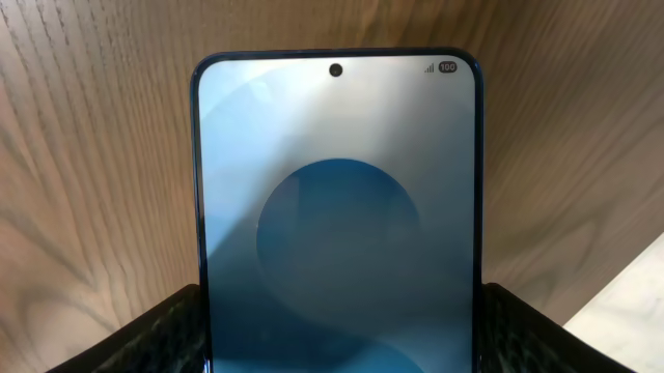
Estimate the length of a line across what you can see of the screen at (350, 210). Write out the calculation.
Real span ~ 7.1 cm
Opposite edges: (196, 210), (481, 210)
Span in the image = 481 - 196 = 285 px
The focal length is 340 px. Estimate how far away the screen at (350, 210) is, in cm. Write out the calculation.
Distance = focal length * real span / span in the image = 340 * 7.1 / 285 = 8.5 cm
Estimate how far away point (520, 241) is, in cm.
31.2
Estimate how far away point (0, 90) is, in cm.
16.4
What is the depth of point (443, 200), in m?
0.083
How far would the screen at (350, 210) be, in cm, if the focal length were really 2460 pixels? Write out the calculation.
Distance = focal length * real span / span in the image = 2460 * 7.1 / 285 = 61.3 cm
